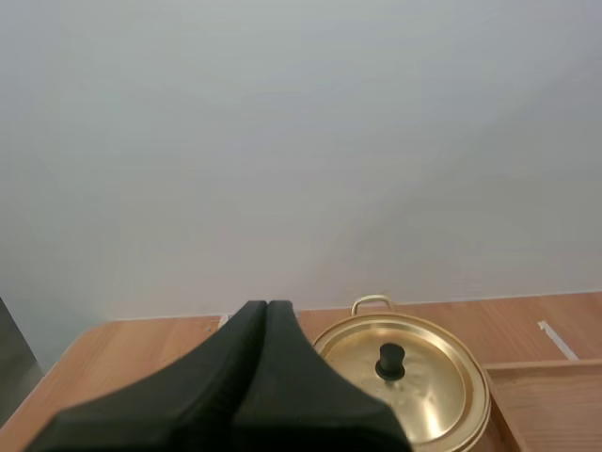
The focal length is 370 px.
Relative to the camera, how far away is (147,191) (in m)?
0.480

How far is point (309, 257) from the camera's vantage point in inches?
20.71

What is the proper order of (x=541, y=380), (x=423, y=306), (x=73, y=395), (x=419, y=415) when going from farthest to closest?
(x=423, y=306) → (x=73, y=395) → (x=541, y=380) → (x=419, y=415)

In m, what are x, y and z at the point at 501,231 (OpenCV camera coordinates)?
(0.271, 0.009, 0.509)

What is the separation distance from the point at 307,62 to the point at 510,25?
0.227 meters

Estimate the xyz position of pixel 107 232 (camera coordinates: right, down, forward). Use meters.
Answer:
(-0.279, 0.010, 0.506)

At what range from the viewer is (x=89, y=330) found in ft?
1.825

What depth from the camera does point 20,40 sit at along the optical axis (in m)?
0.401

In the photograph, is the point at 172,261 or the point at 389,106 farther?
the point at 172,261

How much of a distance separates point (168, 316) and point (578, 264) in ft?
2.041

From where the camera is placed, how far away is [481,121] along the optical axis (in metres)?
0.443

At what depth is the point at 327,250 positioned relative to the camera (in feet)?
1.708

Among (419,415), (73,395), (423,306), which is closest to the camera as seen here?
(419,415)

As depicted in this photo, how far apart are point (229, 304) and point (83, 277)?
220mm

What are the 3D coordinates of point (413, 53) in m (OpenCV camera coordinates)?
(0.119, -0.193, 0.409)

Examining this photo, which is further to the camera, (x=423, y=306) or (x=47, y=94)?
(x=423, y=306)

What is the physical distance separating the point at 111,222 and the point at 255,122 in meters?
0.246

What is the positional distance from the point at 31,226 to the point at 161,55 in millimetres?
306

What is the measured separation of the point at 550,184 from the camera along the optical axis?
1.571ft

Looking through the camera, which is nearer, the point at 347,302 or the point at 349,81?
the point at 349,81

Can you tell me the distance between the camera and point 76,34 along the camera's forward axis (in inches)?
15.70

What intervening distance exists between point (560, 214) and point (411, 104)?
0.266m

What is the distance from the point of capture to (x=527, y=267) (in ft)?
1.752
